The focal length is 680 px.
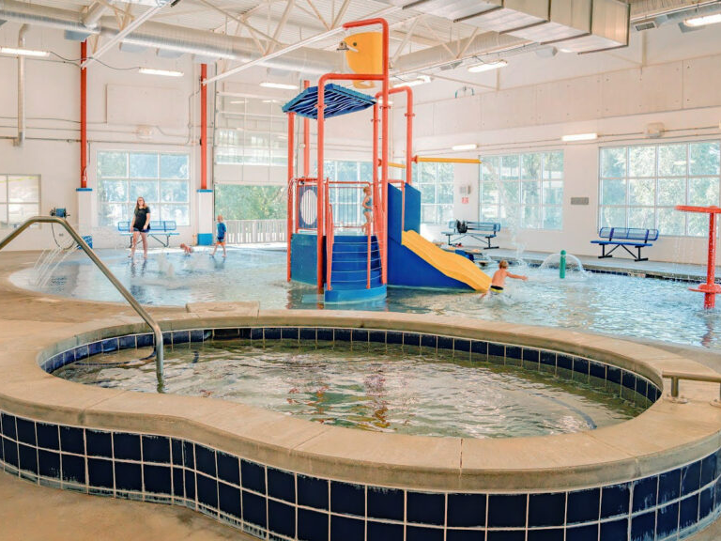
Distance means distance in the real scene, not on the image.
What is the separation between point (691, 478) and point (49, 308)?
6999 millimetres

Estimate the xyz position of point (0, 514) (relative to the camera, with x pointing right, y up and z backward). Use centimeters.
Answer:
(-151, -102, -286)

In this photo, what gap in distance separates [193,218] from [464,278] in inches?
493

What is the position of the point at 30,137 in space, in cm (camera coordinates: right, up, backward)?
(-899, 362, -1858)

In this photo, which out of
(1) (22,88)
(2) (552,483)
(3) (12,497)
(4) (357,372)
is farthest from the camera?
(1) (22,88)

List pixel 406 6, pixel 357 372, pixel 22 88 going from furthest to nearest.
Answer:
pixel 22 88
pixel 406 6
pixel 357 372

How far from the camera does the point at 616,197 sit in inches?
695

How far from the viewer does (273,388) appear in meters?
4.89

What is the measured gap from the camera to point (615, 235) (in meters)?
16.8

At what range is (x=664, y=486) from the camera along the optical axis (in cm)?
263

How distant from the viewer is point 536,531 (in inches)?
96.0

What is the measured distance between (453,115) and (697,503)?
786 inches

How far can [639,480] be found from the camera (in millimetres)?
2574

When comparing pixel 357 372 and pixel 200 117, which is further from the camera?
pixel 200 117

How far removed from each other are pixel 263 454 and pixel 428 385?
8.25 feet

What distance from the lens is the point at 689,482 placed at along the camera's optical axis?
2703 mm

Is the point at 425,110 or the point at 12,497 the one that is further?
the point at 425,110

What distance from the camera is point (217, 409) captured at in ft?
10.2

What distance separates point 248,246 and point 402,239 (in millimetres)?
10716

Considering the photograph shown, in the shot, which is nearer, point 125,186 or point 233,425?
point 233,425

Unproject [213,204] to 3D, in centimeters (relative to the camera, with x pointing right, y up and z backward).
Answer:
(-466, 210, -2153)

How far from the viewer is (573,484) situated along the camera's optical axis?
2.46m

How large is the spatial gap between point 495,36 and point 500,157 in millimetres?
6195
